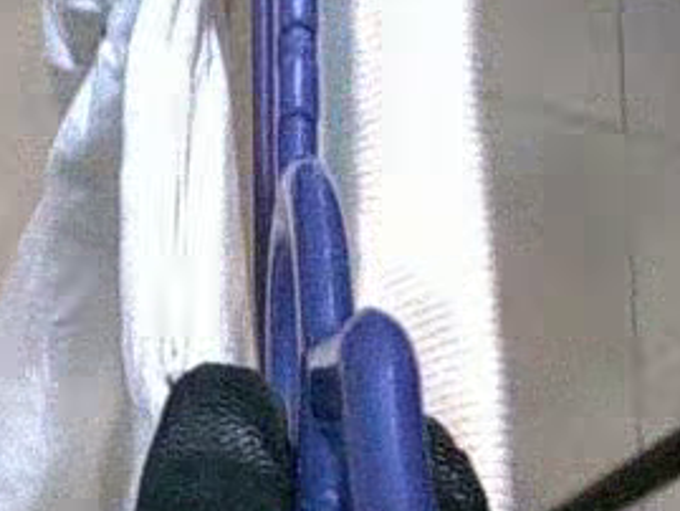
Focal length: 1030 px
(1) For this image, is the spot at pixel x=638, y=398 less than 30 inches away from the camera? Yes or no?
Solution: no
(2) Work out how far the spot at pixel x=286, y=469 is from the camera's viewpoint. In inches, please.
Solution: I'd say 3.0 inches.
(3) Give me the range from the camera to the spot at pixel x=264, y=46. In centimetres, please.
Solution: It's roughly 13.8 centimetres from the lens.
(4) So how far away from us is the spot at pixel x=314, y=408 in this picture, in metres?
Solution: 0.080 metres or so.
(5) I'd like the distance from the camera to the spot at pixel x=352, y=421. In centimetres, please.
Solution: I'd say 7.0 centimetres.
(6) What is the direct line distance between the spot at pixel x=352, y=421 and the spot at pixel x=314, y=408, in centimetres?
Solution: Approximately 1.1 centimetres.
